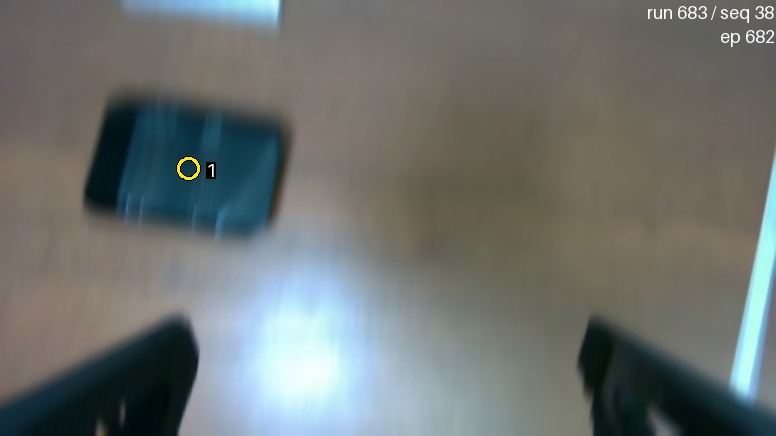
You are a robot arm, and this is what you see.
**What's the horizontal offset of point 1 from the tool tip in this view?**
22.8 cm to the left

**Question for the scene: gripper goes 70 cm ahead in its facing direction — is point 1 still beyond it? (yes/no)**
No

